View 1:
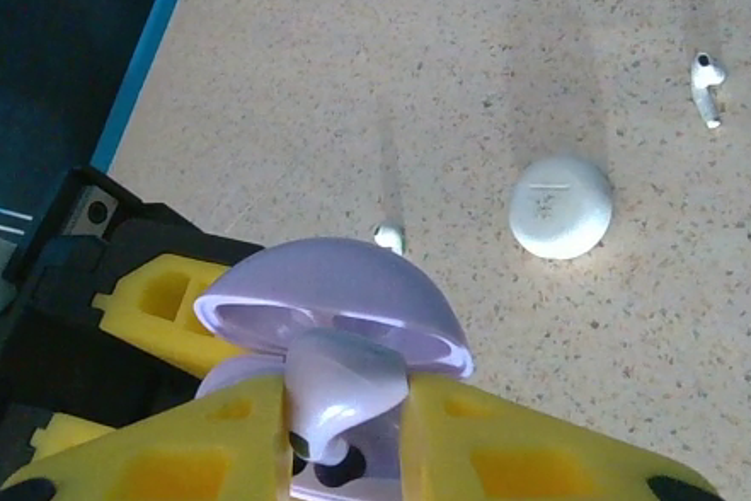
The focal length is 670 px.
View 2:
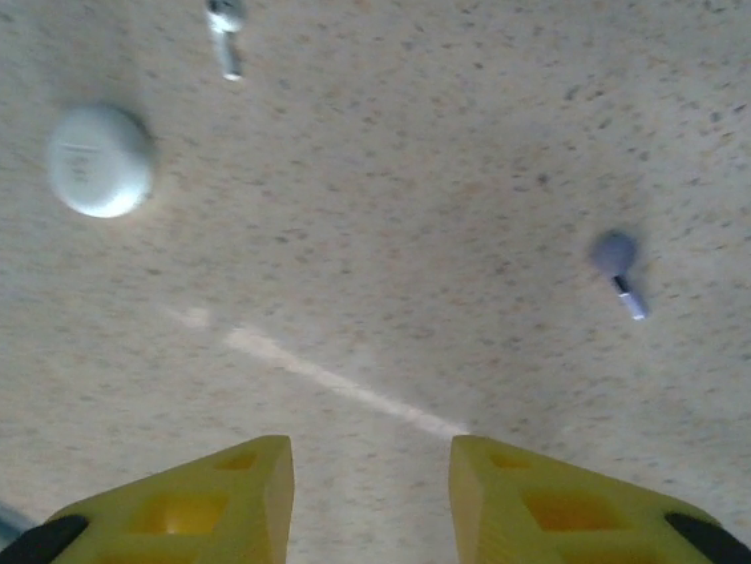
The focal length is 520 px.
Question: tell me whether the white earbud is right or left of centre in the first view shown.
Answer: right

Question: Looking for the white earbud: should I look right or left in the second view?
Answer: left

